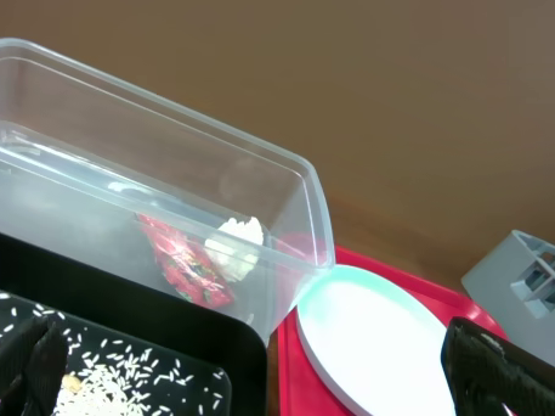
[INFO] finger-to-plate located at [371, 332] gap: 32.3 cm.
